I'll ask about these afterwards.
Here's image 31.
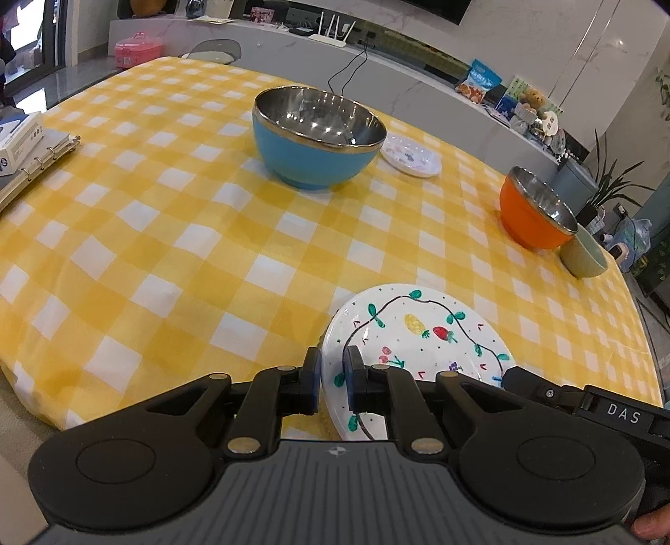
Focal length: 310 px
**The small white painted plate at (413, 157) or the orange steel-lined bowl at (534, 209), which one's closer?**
orange steel-lined bowl

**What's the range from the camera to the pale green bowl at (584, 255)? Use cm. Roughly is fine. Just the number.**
33

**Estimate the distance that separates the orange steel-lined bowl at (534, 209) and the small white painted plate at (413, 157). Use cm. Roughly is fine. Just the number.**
18

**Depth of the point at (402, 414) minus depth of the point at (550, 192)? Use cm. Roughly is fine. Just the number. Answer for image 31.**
-29

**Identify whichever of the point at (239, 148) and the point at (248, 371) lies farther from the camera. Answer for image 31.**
point at (239, 148)

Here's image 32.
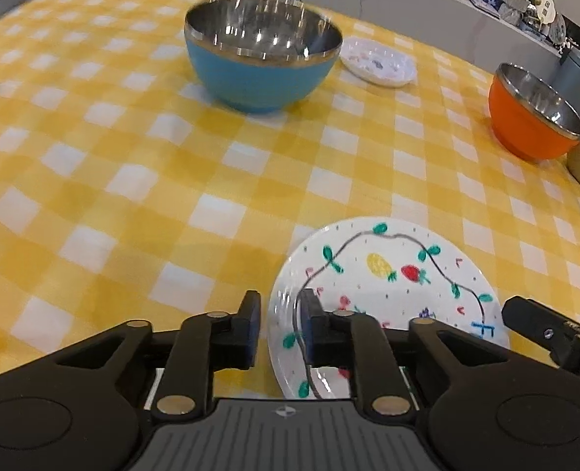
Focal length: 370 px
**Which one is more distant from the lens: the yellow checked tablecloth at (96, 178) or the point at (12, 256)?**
yellow checked tablecloth at (96, 178)

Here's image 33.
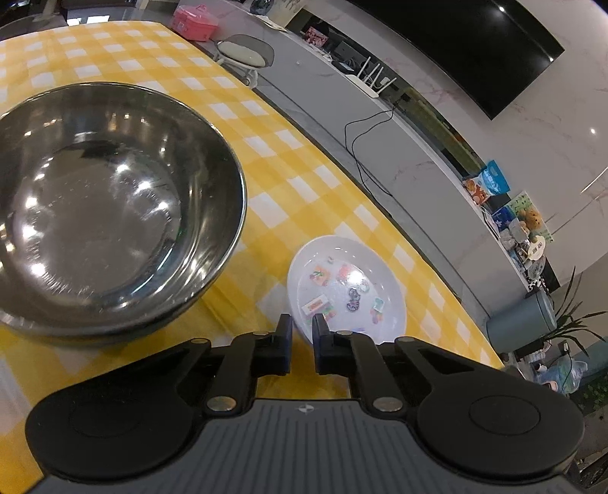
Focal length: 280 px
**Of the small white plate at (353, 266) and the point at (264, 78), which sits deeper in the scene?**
point at (264, 78)

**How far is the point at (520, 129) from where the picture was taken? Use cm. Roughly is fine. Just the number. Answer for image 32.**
30

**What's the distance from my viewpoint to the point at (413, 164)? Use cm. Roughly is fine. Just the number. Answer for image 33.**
124

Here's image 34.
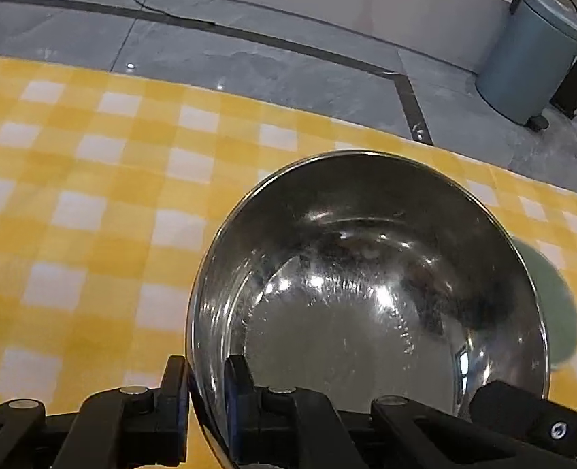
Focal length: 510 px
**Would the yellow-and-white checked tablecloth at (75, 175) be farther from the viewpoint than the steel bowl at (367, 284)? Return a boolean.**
true

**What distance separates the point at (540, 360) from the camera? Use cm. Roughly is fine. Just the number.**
16

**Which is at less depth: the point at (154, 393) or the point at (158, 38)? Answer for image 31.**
point at (154, 393)

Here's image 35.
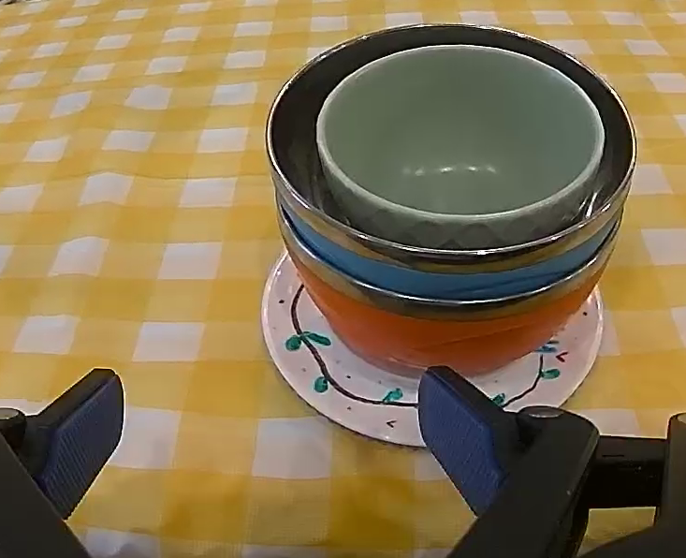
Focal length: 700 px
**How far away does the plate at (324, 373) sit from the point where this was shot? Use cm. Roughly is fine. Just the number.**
27

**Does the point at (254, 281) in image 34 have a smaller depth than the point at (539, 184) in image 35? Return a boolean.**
true

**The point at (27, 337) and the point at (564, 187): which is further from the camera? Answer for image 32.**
point at (564, 187)

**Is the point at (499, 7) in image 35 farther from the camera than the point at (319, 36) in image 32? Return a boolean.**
true

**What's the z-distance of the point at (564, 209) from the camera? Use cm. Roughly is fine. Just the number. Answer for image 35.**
18

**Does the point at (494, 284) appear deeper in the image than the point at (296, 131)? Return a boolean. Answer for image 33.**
true

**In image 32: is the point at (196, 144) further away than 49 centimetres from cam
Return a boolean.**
false

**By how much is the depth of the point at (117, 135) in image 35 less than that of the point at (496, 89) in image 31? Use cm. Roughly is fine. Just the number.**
93

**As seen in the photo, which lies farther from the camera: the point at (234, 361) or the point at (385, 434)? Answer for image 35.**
point at (234, 361)

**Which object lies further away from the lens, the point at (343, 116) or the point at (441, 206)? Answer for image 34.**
point at (343, 116)

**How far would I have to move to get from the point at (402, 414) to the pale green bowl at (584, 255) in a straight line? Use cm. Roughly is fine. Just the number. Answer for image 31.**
42

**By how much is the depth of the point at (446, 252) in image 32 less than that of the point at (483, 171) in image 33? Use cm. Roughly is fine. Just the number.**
104

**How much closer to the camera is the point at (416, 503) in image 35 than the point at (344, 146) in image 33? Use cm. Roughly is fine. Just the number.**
112

